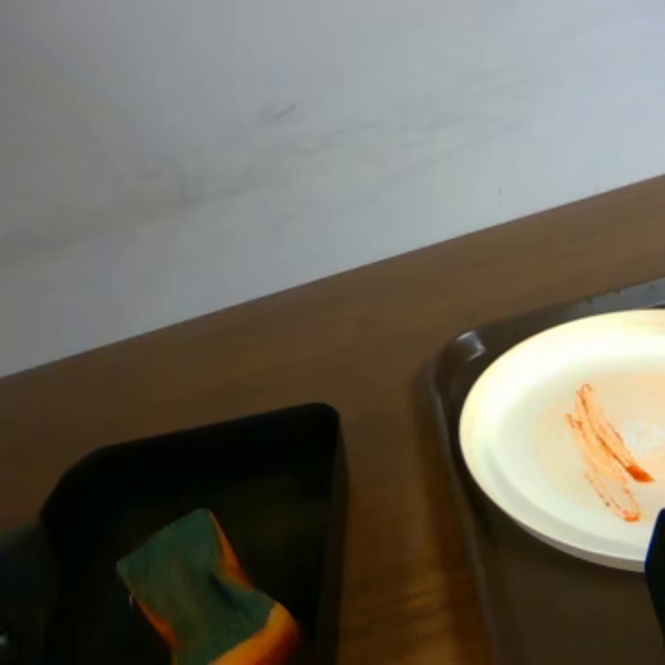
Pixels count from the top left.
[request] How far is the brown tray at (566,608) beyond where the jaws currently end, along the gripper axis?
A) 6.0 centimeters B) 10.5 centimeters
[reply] B
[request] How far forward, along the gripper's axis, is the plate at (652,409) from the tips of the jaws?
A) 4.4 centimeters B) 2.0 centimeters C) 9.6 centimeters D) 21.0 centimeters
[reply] D
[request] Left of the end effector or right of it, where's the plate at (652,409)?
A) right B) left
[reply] A
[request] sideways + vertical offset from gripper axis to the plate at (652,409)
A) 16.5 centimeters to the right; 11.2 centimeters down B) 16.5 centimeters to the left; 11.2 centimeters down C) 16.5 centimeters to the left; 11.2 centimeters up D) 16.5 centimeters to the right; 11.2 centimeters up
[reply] A
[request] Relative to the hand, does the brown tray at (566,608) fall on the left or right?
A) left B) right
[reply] B
